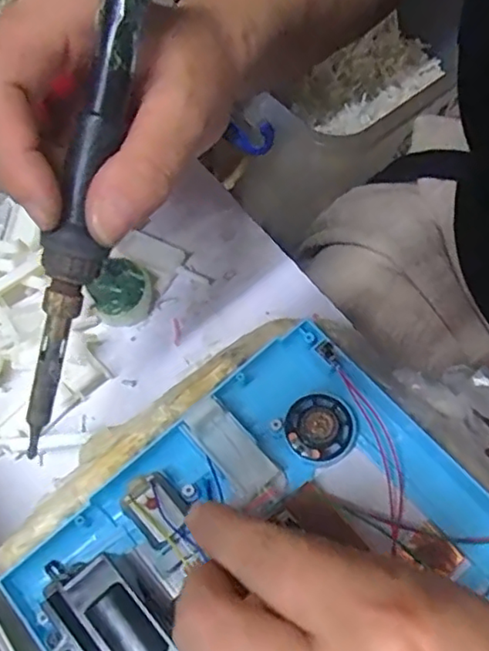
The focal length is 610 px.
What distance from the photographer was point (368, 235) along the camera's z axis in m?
0.416

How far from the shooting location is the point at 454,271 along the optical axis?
379mm

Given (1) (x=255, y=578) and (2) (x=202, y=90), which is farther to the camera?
(2) (x=202, y=90)

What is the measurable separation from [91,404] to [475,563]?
18.7 centimetres

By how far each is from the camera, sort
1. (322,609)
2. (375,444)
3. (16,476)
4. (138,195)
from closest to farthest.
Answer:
(322,609) < (138,195) < (375,444) < (16,476)

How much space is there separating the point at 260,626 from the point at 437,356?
0.835 ft

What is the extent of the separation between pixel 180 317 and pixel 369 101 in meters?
0.792

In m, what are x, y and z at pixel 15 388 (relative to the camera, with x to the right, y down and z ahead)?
(-0.113, 0.032, 0.303)

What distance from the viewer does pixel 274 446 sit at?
258 mm

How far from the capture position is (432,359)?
0.373 meters

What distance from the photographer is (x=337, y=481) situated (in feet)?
0.826

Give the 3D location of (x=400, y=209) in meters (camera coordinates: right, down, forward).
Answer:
(0.107, -0.079, 0.412)

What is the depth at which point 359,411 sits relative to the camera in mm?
258

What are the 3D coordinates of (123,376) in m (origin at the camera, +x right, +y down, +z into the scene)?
(-0.060, 0.026, 0.305)

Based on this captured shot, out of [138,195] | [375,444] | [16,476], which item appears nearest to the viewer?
[138,195]

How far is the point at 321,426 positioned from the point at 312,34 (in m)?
0.203

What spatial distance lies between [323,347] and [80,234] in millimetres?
112

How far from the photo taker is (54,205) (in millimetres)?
191

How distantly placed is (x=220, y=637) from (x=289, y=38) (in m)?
0.261

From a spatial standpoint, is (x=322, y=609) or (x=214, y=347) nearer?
(x=322, y=609)

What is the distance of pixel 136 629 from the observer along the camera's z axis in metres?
0.196

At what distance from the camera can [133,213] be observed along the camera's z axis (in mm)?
194

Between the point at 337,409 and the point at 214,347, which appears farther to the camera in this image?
the point at 214,347
